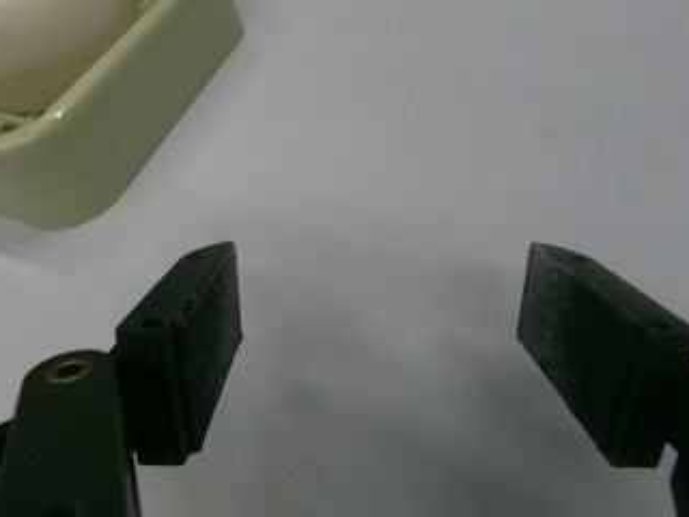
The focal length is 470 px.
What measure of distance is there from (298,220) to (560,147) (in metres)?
0.088

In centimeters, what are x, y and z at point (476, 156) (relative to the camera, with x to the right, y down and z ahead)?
(4.3, -3.3, 15.2)

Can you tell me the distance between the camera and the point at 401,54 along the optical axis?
0.597ft

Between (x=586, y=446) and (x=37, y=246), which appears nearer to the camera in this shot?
(x=586, y=446)

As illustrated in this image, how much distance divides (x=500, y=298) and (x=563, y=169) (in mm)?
52

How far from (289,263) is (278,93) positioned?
0.247 feet

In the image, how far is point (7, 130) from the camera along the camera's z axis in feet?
0.499

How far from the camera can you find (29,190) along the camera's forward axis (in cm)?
13.4

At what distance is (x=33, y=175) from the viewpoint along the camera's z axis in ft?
0.428

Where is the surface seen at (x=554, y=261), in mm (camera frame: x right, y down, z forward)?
(40, 1, 89)

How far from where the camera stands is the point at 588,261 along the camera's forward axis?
8.8cm

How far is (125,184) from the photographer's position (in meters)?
0.155

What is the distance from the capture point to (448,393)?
0.375ft

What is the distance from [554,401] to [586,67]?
12.5 cm

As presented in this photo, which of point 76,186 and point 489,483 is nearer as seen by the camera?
point 489,483

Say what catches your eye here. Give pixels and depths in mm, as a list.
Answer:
- egg (16, 37): 131 mm
- tray (117, 119): 144 mm

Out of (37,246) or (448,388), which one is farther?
(37,246)

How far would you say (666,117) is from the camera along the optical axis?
15.5cm
